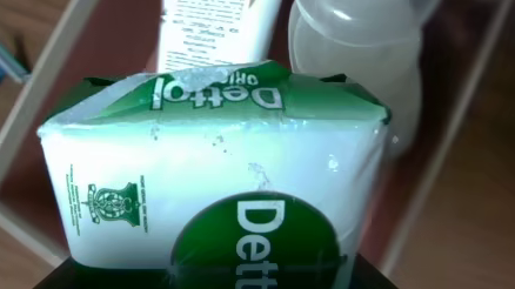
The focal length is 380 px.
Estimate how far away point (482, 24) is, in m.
0.155
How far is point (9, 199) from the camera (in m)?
0.209
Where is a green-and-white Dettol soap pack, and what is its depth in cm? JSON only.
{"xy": [214, 188], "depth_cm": 6.0}
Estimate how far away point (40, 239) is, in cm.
18.8
